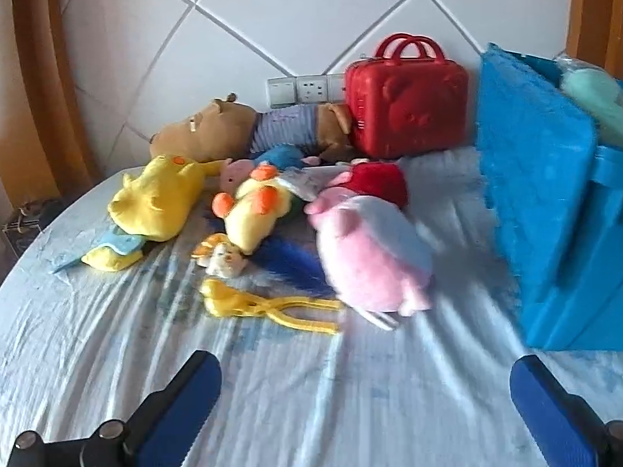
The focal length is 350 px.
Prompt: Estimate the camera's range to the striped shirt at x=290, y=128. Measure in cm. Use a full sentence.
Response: The striped shirt at x=290, y=128 sits 73.3 cm from the camera.

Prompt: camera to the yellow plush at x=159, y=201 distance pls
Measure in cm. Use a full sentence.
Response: From where the picture was taken, the yellow plush at x=159, y=201 is about 52.8 cm away.

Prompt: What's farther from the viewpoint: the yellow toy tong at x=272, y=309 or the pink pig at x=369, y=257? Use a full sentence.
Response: In terms of distance to the camera, between the yellow toy tong at x=272, y=309 and the pink pig at x=369, y=257 the larger belongs to the yellow toy tong.

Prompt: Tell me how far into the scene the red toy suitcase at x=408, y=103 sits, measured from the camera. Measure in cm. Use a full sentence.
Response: In this image, the depth of the red toy suitcase at x=408, y=103 is roughly 71.9 cm.

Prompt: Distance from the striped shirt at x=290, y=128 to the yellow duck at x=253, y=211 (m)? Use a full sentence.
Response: The real-world distance between the yellow duck at x=253, y=211 and the striped shirt at x=290, y=128 is approximately 0.305 m.

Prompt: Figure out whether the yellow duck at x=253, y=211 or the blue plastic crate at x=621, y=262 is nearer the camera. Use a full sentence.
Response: Between the blue plastic crate at x=621, y=262 and the yellow duck at x=253, y=211, the lens is nearest to the blue plastic crate.

